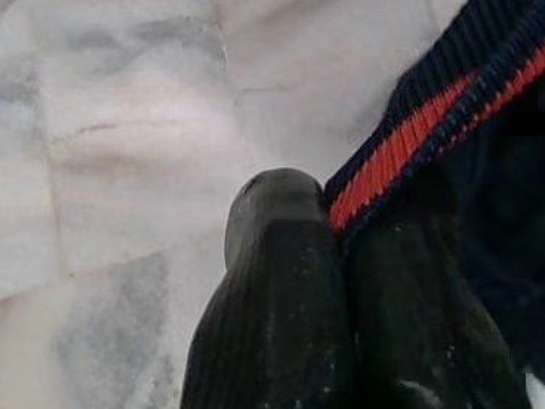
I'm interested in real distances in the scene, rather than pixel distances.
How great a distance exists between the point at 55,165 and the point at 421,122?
839mm

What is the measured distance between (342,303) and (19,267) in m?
0.82

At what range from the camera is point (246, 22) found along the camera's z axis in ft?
2.92

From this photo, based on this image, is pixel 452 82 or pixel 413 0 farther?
pixel 413 0

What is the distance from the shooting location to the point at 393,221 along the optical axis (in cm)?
6.8

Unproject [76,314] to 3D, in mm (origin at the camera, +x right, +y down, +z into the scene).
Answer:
(-251, 140, 785)

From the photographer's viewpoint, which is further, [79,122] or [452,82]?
[79,122]

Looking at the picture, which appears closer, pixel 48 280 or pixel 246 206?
pixel 246 206

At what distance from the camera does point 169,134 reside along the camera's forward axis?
2.780ft

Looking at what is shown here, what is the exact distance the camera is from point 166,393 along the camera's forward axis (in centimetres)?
75.6

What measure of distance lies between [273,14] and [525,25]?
34.44 inches

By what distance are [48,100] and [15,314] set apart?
0.31m

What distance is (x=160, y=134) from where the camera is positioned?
2.782 ft

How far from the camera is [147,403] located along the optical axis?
75.4 cm

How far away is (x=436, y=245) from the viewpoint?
66 mm

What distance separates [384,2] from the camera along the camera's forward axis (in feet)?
2.93

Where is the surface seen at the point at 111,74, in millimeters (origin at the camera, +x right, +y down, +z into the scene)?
(-237, -193, 879)

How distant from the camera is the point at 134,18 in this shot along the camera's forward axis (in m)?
0.90

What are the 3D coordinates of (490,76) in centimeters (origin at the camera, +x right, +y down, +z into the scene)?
(2.4, -1.4, 6.5)

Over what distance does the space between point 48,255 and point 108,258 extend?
0.271ft

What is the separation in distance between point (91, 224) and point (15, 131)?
188 mm
